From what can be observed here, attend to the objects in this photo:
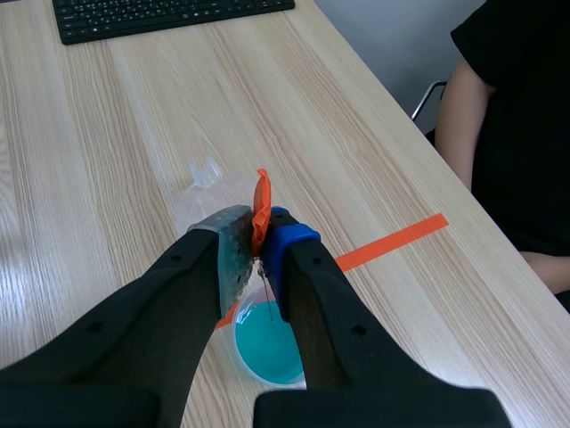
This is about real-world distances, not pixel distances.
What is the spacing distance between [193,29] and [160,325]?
0.663 m

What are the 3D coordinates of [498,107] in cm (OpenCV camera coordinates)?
(35.4, -17.8, 58.7)

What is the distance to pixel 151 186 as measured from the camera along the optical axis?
460 millimetres

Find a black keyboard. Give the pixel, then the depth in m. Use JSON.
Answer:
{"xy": [170, 16], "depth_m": 0.610}

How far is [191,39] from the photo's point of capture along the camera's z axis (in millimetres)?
606

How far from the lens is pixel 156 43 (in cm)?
59.3

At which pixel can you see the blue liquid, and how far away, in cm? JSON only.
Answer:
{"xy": [268, 354], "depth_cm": 36.6}

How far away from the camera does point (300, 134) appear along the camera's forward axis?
1.734 feet

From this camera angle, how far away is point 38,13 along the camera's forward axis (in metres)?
0.597

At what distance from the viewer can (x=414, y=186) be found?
19.83 inches

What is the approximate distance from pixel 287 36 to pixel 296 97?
0.515 feet

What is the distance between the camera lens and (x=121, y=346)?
0.062 m

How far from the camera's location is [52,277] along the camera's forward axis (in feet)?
1.283

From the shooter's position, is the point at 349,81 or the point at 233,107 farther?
the point at 349,81

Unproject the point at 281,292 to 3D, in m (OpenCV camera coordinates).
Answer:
(-0.003, 0.025, 0.109)

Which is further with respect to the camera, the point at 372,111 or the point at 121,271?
the point at 372,111

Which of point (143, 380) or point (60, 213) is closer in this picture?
point (143, 380)

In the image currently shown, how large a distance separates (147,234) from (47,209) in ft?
0.429

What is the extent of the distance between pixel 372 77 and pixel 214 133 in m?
0.298
